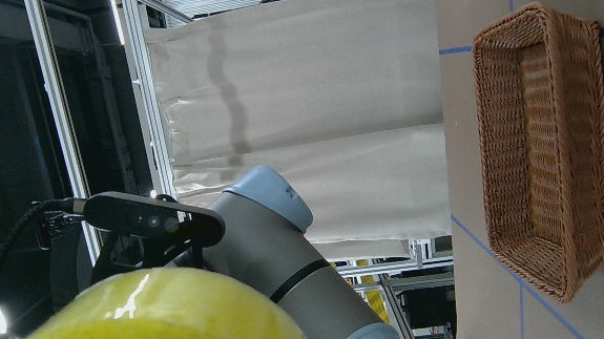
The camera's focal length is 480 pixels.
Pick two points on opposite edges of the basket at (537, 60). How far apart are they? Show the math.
Real size ~ 33.9 cm
Edges: (533, 3), (554, 296)
Apparent size = sqrt((554 - 533)**2 + (296 - 3)**2) = 294 px
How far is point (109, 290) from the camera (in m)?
0.13
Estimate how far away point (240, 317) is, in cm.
12.4
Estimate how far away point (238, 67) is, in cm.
172.6
